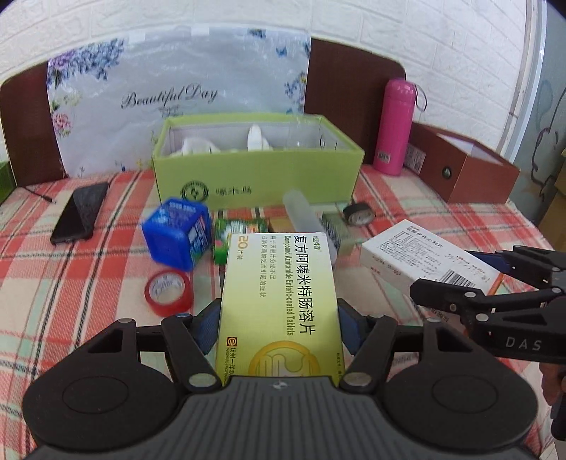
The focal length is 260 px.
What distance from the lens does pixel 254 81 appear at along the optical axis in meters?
0.39

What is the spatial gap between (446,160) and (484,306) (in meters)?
0.42

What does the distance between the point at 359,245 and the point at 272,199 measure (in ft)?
0.43

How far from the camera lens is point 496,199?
0.48 metres

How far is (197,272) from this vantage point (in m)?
0.27

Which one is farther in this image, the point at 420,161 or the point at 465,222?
the point at 420,161

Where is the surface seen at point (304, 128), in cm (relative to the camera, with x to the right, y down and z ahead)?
(4.5, -20.1, 44.8)

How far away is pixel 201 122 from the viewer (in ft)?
1.30

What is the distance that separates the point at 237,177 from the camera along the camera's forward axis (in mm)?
317

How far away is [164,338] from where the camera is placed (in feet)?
0.27

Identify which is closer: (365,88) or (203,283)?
(203,283)

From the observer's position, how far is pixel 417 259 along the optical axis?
7.44 inches

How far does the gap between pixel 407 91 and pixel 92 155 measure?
605 mm

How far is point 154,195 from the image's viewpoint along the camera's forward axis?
1.185ft

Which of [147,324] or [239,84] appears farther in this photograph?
[239,84]

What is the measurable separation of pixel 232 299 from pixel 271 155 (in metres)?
0.22

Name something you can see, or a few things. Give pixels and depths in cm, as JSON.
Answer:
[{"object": "green carton", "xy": [258, 166], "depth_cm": 31.3}, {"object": "tan box", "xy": [279, 225], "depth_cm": 29.5}, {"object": "yellow box", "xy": [277, 304], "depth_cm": 13.6}]

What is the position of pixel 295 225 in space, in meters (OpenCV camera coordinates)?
(0.018, -0.016, 0.287)
